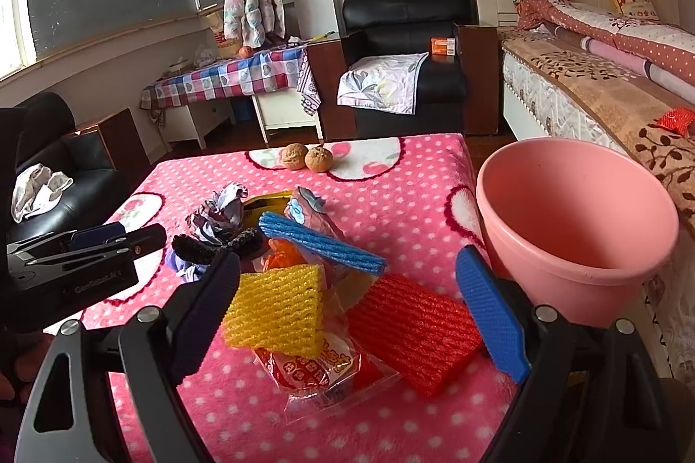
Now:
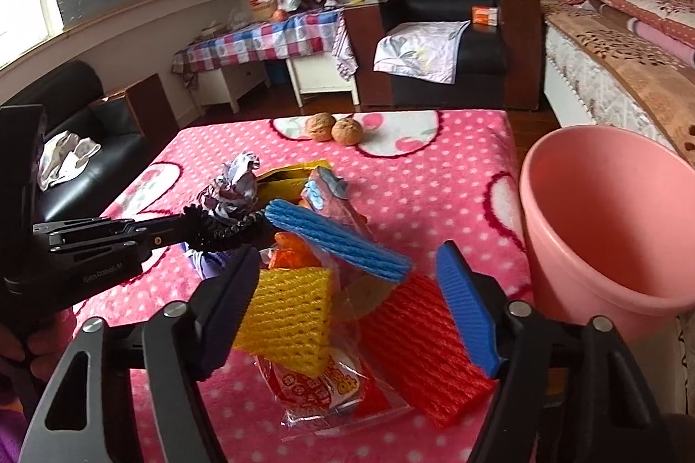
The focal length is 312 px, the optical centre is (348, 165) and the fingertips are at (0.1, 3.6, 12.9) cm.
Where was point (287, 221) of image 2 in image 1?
[279, 228]
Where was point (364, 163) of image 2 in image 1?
[336, 187]
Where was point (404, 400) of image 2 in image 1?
[392, 369]
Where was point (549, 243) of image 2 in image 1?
[504, 234]
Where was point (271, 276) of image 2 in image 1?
[267, 276]
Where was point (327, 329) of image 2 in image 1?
[320, 316]
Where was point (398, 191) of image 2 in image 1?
[368, 208]
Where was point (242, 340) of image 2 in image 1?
[244, 335]
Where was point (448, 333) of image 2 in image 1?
[424, 315]
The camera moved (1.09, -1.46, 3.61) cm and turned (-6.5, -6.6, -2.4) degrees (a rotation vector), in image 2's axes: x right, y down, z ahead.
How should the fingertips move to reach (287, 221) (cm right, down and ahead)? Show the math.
Match in image 1: (279, 228)
Lens distortion: small
Without the rotation = (279, 228) rotated by (6.5, 6.6, 2.4) degrees = (315, 189)
Shift in y = 189 − 221 = -32 px
Pixels from centre = 189 − 165 = 24 px
Depth = (focal length × move down − pixels from centre × move ahead) / shift = (312 × (-1.46) − 24 × 3.61) / (-32) = (-455.52 − 86.64) / (-32) = -542.16 / (-32) = 16.9 cm
Right of the camera = (x − centre x) × depth / focal length = (287 − 348) × 16.9 / 312 = -3.3 cm
Down from the camera = (y − centre y) × depth / focal length = (221 − 165) × 16.9 / 312 = 3.0 cm
From the fingertips = (right, down, depth) − fingertips = (-3.3, 3.0, 16.9) − (0.1, 3.6, 12.9) = (-3.4, -0.6, 4.0) cm
Would the fingertips close on that exact spot? no
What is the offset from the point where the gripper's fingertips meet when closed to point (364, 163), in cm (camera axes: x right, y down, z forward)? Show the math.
Match in image 1: (336, 187)
Lens distortion: too large to triangulate
Depth ≈ 34.3 cm
Right of the camera = (x − centre x) × depth / focal length = (364 − 348) × 34.3 / 312 = 1.8 cm
Down from the camera = (y − centre y) × depth / focal length = (163 − 165) × 34.3 / 312 = -0.2 cm
From the fingertips = (right, down, depth) − fingertips = (1.8, -0.2, 34.3) − (0.1, 3.6, 12.9) = (1.7, -3.8, 21.4) cm
Would the fingertips close on that exact spot? no
